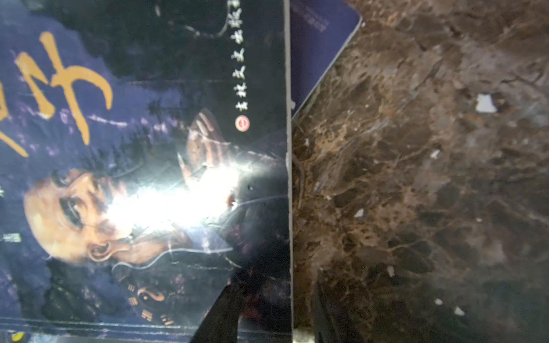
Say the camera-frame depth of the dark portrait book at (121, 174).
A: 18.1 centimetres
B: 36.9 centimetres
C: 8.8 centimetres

C: 8.8 centimetres

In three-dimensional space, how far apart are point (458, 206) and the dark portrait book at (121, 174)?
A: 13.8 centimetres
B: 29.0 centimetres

A: 13.8 centimetres

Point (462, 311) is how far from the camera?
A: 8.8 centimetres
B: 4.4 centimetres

A: 8.8 centimetres

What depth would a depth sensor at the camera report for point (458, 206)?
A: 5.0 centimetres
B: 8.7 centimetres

B: 8.7 centimetres

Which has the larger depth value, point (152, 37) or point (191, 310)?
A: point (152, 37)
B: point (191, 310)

B: point (191, 310)

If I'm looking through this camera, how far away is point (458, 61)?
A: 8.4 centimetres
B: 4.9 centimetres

A: 8.4 centimetres

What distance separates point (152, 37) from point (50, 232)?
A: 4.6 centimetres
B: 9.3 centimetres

B: 9.3 centimetres

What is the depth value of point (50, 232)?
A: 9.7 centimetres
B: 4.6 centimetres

A: 9.7 centimetres

